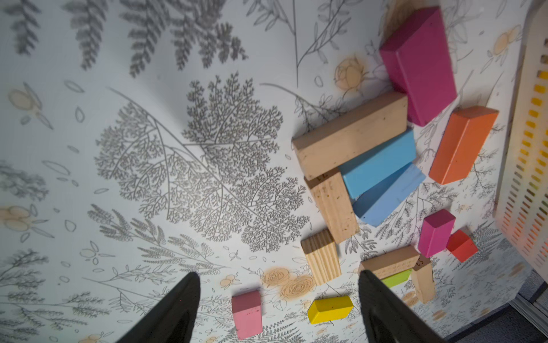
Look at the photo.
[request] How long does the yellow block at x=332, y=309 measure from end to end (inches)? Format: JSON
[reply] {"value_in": 2.5}
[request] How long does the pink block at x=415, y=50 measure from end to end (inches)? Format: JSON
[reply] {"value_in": 2.4}
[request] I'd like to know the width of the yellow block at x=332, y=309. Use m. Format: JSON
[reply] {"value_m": 0.029}
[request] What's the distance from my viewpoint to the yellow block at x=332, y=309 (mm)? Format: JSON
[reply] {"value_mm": 249}
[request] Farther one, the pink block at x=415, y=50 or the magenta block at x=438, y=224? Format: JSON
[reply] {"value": "magenta block"}
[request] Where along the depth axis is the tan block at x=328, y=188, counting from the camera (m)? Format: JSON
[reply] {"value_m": 0.139}
